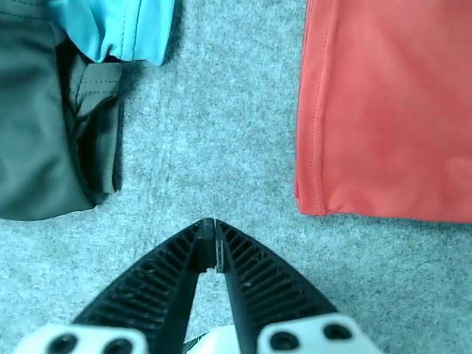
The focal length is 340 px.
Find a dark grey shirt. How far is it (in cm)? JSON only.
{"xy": [37, 126], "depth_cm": 18.5}
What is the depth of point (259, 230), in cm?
22.2
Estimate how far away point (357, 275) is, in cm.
22.1
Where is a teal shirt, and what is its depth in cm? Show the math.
Pixel: (118, 26)
Endpoints: (66, 32), (169, 32)
Apparent span = 169 - 66 = 103 px
Real span: about 5.6 cm
Distance from the camera = focal length * real span / apparent span = 340 * 5.6 / 103 = 18.5 cm
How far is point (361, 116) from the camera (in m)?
0.204
